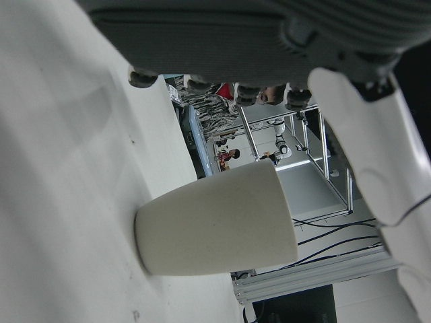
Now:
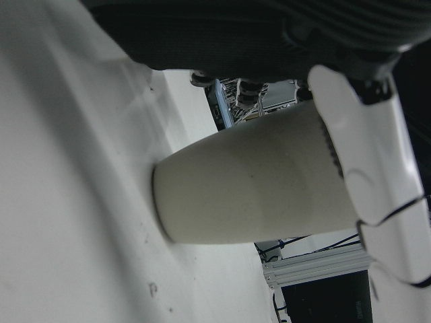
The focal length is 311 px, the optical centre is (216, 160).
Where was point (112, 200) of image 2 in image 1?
[105, 248]
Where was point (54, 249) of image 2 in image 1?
[70, 294]
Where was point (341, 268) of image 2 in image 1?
[306, 284]
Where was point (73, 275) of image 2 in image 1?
[83, 311]
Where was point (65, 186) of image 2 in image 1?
[76, 245]
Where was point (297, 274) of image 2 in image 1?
[266, 290]
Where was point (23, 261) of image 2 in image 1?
[54, 305]
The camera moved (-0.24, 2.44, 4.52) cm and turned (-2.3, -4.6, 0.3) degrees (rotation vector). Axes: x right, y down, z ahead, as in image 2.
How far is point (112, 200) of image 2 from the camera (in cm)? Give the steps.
Same point in image 1: (105, 248)
Lens distortion: small
Corrected for the turn = (105, 248) rotated by (2.3, 4.6, -0.3) degrees = (134, 233)
Disparity in y = 233 − 200 = 33 px
Pixels from centre = 233 − 160 = 73 px
Depth = (focal length × move down − pixels from centre × move ahead) ÷ disparity = (311 × 2.44 − 73 × 4.52) ÷ 33 = (758.84 − 329.96) ÷ 33 = 428.88 ÷ 33 = 13.0 cm
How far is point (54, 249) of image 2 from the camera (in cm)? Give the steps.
Same point in image 1: (70, 294)
Lens distortion: small
Corrected for the turn = (70, 294) rotated by (2.3, 4.6, -0.3) degrees = (102, 276)
Disparity in x = 102 − 54 = 48 px
Pixels from centre = 102 − 216 = -114 px
Depth = (focal length × move right − pixels from centre × move ahead) ÷ disparity = (311 × (-0.24) − (-114) × 4.52) ÷ 48 = (-74.64 − (-515.28)) ÷ 48 = 440.64 ÷ 48 = 9.2 cm
